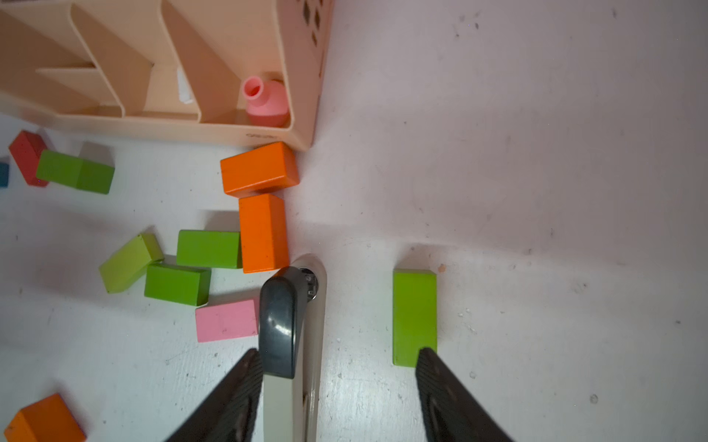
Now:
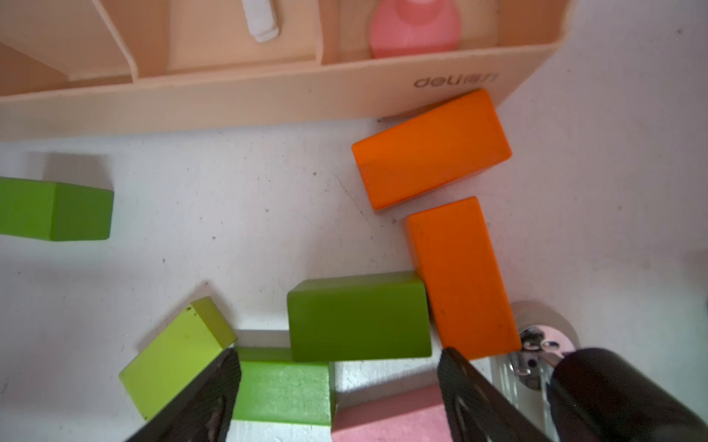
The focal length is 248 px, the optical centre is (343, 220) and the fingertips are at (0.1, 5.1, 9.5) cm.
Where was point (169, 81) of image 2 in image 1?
[137, 119]
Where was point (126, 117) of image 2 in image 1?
[122, 130]
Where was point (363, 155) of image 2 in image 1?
[223, 166]
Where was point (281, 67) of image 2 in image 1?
[182, 121]
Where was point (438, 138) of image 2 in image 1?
[256, 163]
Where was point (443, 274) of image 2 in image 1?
[247, 230]
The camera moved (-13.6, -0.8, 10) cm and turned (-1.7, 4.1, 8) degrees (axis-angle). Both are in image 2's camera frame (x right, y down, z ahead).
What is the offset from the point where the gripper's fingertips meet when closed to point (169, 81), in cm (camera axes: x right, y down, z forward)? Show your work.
Same point in image 1: (137, 119)
Lens distortion: small
Without the rotation = (137, 119) rotated by (1.7, -4.1, -8) degrees = (88, 137)
Shift in x = 88 - 169 = -81 px
Pixels from centre = 88 - 343 = -255 px
Depth = (focal length * move right - pixels from centre * move ahead) / shift = (248 * (-13.6) - (-255) * 10) / (-81) = (-3372.8 - (-2550)) / (-81) = -822.8 / (-81) = 10.2 cm
Right of the camera: about -7.2 cm
Down from the camera: about -5.4 cm
Offset = (right, down, depth) - fingertips = (-7.2, -5.4, 10.2) - (0.1, 5.1, 9.5) = (-7.3, -10.5, 0.7) cm
Between the fingers? no
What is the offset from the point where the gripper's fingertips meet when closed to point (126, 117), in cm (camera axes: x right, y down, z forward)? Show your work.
Same point in image 1: (122, 130)
Lens distortion: small
Without the rotation = (122, 130) rotated by (1.7, -4.1, -8) degrees = (73, 150)
Shift in x = 73 - 126 = -53 px
Pixels from centre = 73 - 343 = -270 px
Depth = (focal length * move right - pixels from centre * move ahead) / shift = (248 * (-13.6) - (-270) * 10) / (-53) = (-3372.8 - (-2700)) / (-53) = -672.8 / (-53) = 12.7 cm
Right of the camera: about -11.1 cm
Down from the camera: about -4.9 cm
Offset = (right, down, depth) - fingertips = (-11.1, -4.9, 12.7) - (0.1, 5.1, 9.5) = (-11.2, -10.0, 3.2) cm
Between the fingers? no
